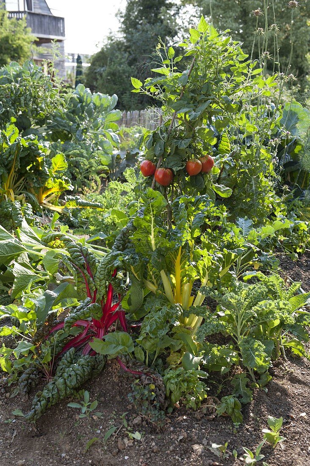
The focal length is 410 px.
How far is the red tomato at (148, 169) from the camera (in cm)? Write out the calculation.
Opposite edges: (147, 160), (147, 177)
Real size ~ 9.3 cm
Apparent size = 177 - 160 = 17 px
Depth = focal length * real size / apparent size = 410 * 9.3 / 17 = 224.3 cm
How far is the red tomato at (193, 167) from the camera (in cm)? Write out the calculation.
Opposite edges: (193, 158), (193, 176)
Real size ~ 9.3 cm
Apparent size = 176 - 158 = 18 px
Depth = focal length * real size / apparent size = 410 * 9.3 / 18 = 211.8 cm
